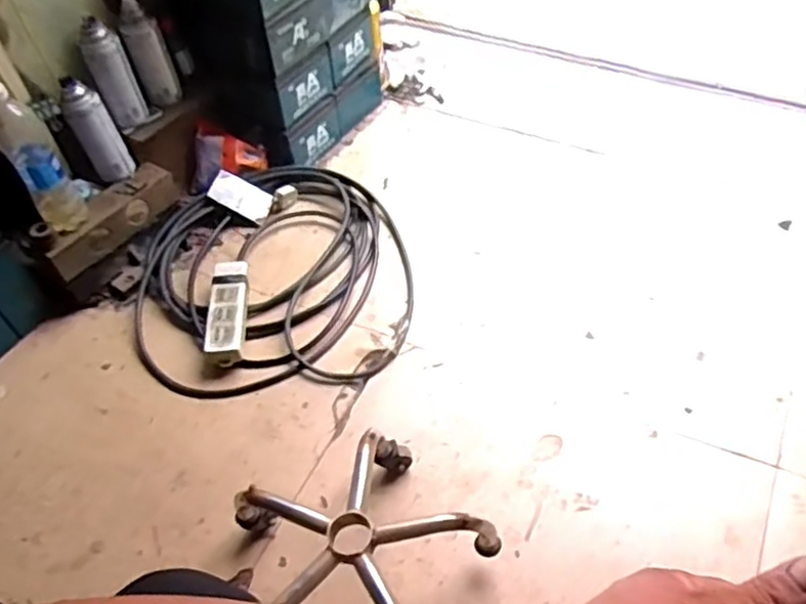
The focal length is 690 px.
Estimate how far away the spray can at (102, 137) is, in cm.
107.9
